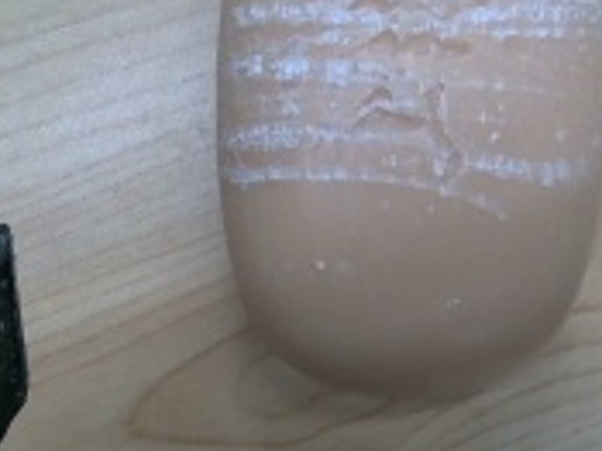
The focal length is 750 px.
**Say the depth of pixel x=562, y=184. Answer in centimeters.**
10.4 cm

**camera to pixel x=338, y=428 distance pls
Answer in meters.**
0.129 m

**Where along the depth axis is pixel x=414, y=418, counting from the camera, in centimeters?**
12.9 cm

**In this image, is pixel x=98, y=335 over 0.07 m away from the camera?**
yes

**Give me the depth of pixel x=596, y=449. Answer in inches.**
5.0 in

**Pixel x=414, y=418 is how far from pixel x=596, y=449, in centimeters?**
3.1 cm

